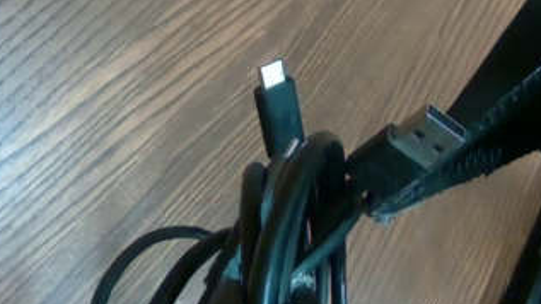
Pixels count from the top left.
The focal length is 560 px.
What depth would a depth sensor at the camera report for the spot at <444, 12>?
50.8 cm

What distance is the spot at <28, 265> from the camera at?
29.5 cm

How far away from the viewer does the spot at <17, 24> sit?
30.7 cm

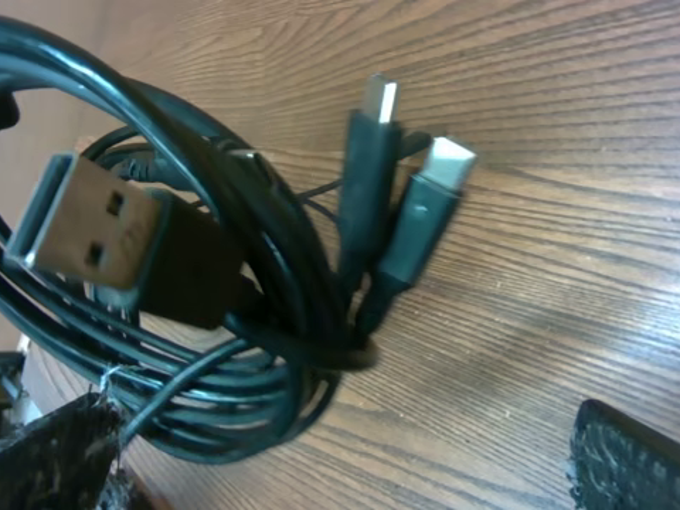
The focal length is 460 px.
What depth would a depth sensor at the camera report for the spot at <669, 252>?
20.4 cm

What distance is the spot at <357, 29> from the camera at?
36.0 cm

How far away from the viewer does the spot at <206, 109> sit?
49.8 cm

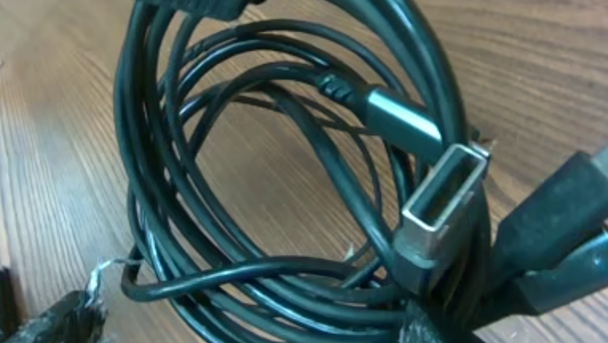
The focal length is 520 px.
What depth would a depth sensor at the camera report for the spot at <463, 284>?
10.9 cm

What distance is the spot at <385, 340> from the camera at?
11.6 cm

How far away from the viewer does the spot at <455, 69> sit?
36.2 cm

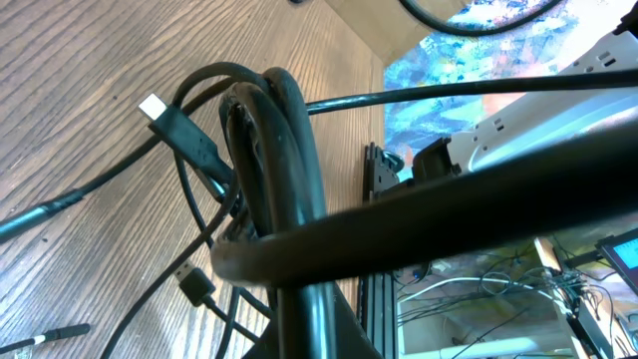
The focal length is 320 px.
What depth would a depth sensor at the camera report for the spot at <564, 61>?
84.5 cm

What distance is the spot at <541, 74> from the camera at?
87.7 cm

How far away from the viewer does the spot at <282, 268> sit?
5.8 cm

